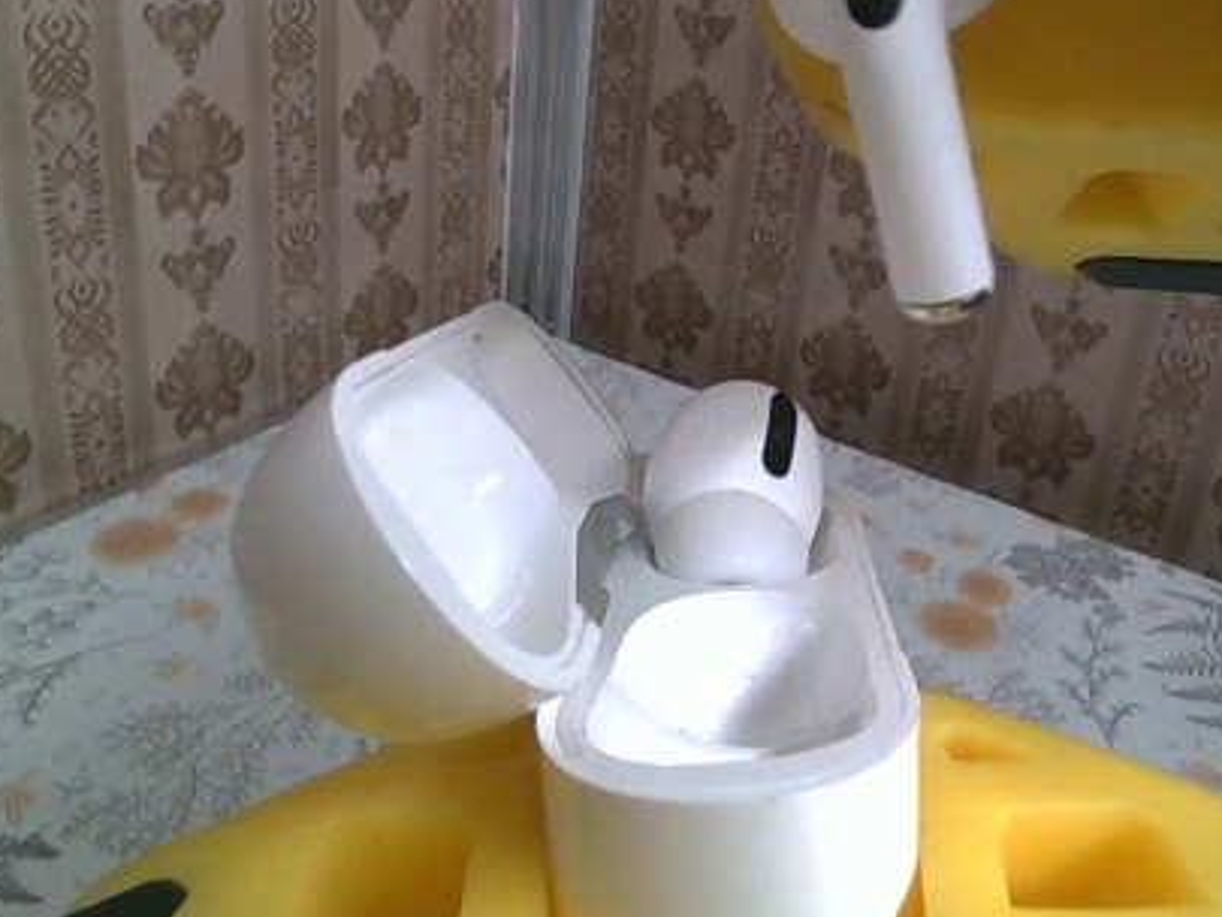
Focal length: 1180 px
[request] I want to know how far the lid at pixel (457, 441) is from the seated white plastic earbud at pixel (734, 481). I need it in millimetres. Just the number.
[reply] 19
